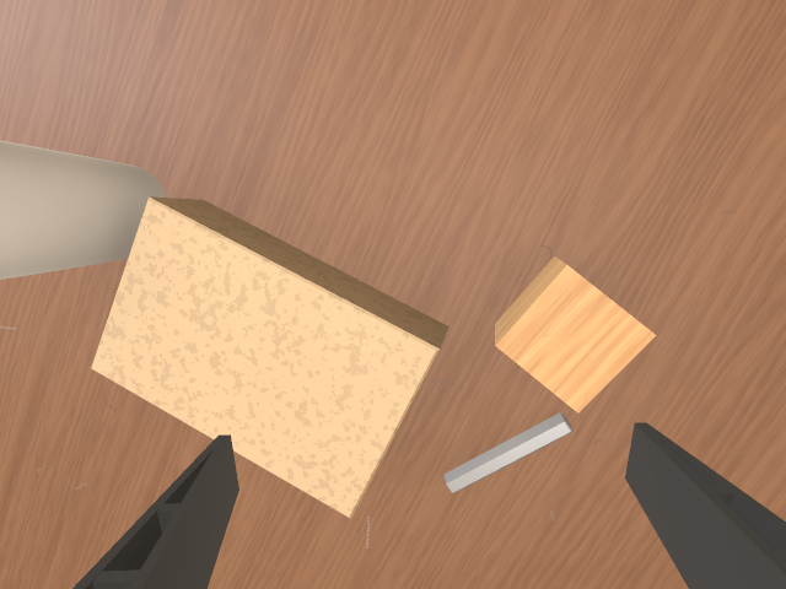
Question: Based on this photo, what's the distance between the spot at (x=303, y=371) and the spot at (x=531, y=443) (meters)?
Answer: Roughly 0.08 metres

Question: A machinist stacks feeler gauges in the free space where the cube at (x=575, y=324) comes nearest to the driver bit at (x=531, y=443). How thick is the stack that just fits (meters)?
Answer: Roughly 0.01 metres

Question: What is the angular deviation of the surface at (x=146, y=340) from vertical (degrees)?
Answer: Roughly 90°

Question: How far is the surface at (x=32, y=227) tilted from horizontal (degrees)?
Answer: Roughly 89°

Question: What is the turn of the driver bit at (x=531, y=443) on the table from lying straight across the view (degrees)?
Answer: Roughly 35°

